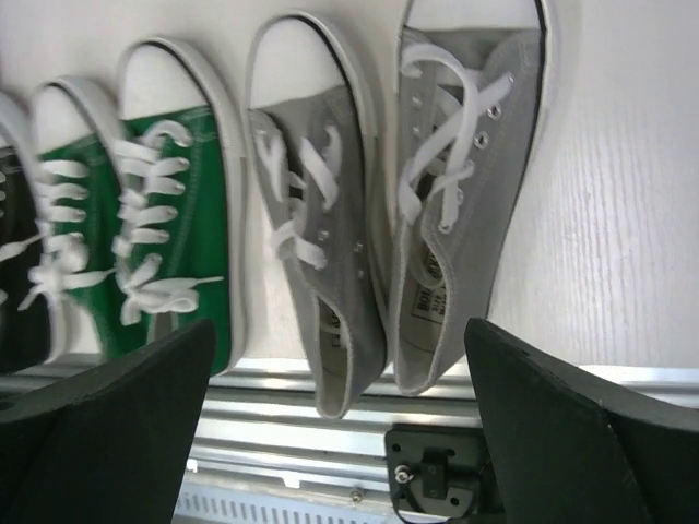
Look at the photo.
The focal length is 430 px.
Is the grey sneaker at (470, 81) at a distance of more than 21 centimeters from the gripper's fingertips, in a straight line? No.
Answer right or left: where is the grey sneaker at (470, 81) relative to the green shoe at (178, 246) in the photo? Right.
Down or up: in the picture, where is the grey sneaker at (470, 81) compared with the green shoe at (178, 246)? Up.
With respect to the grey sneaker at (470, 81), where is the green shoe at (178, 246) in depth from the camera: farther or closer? Farther.
